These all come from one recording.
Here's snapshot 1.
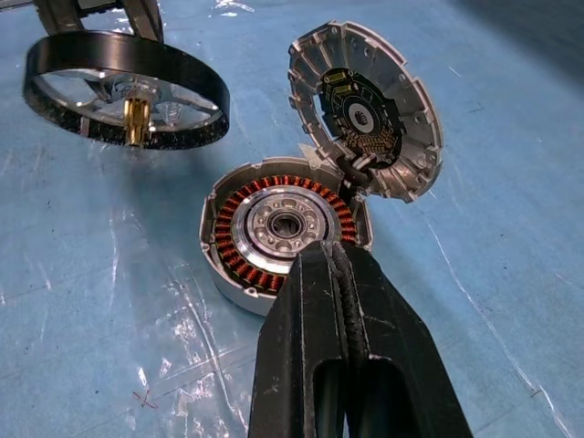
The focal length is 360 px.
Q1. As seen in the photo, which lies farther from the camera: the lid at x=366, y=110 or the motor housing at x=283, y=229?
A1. It would be the motor housing.

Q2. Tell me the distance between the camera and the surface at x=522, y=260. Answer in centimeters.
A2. It's 22.9 cm away.

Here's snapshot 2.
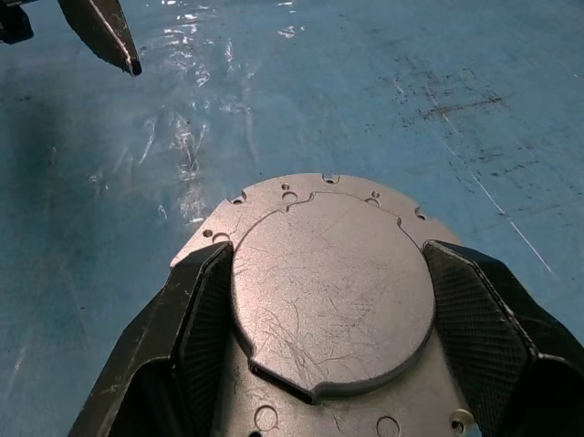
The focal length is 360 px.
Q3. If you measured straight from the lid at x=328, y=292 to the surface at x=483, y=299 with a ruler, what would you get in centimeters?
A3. Around 3.5 cm, point to point.

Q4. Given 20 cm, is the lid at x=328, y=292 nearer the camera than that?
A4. Yes.

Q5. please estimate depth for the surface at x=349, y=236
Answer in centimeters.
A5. That's 10.3 cm.

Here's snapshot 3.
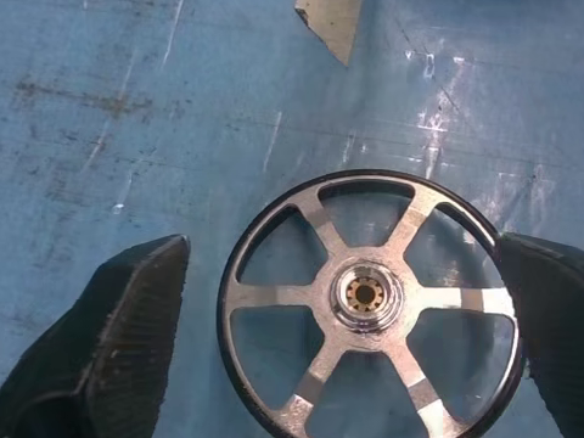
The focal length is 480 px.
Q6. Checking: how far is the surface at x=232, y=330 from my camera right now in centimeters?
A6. I'd say 16.2 cm.

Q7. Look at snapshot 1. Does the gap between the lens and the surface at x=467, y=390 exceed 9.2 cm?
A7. Yes.

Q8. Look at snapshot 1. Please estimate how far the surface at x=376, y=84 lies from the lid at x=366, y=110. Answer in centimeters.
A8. I get 1.8 cm.

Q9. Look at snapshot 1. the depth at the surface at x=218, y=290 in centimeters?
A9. It's roughly 20.7 cm from the lens.

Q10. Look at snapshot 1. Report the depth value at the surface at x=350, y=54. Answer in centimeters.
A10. 14.7 cm from the camera.

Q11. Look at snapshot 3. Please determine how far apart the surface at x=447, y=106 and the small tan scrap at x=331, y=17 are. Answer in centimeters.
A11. Roughly 5.5 cm.

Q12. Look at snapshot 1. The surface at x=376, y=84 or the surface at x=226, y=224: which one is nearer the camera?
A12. The surface at x=376, y=84, I think.

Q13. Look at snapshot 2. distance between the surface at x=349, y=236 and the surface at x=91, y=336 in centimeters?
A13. 10.8 cm or so.

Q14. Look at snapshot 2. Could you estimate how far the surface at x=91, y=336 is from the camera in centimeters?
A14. That's 13.9 cm.

